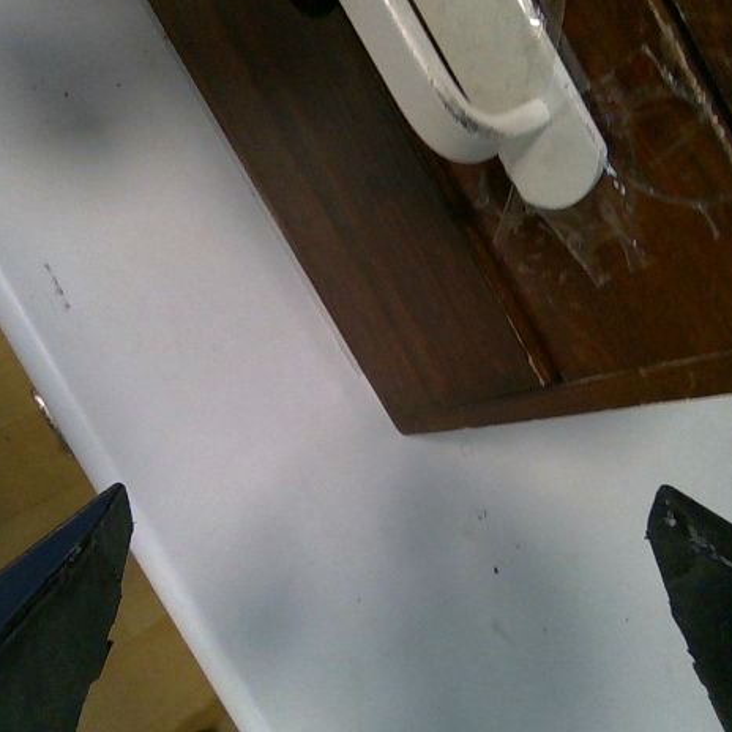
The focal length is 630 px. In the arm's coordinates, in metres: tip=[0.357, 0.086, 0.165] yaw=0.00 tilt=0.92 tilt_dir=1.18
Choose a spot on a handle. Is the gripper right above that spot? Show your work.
Handle: pixel (535, 123)
Spot straight below the gripper: (144, 530)
Error right in the image ≈ 0.049 m
Error up in the image ≈ 0.094 m
Image right, in the arm's axes = (cos(yaw), sin(yaw)) = (cos(0.00), sin(0.00)) = (1.000, 0.000)
Image up, in the arm's axes = (-sin(yaw), cos(yaw)) = (0.000, 1.000)
Move = error right × image right + error up × image up = 0.049 × (1.000, 0.000) + 0.094 × (0.000, 1.000) = (0.049, 0.094) m
Target = tip + move = (0.357, 0.086) + (0.049, 0.094) = (0.406, 0.180) m
Distance to move = √(0.049² + 0.094²) = 0.106 m
Lined up (within 0.02 m)? 0.106 ≥ 0.02, so no
